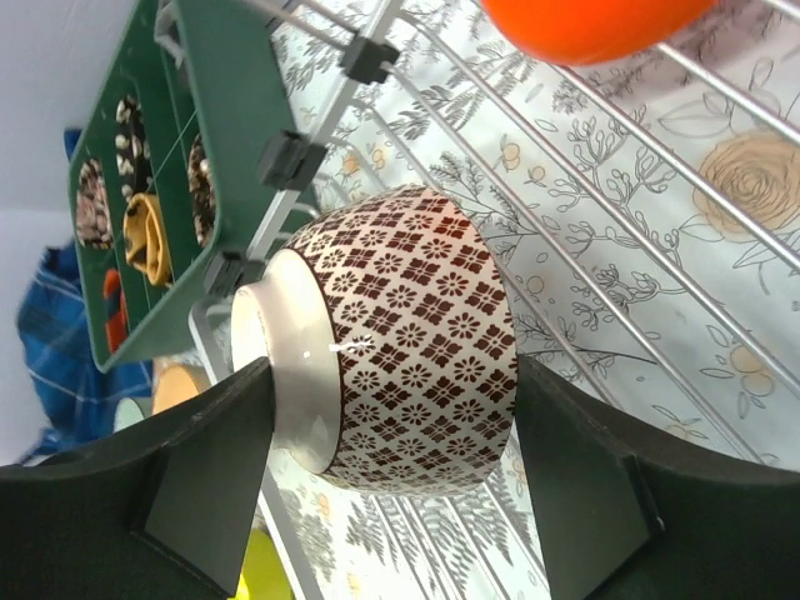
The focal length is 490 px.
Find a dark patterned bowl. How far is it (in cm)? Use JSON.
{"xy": [413, 331], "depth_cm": 13.4}
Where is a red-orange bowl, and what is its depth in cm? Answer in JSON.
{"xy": [588, 25], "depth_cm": 16.0}
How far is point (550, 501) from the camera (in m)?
0.113
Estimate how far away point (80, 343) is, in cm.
61.4
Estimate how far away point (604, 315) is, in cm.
21.9
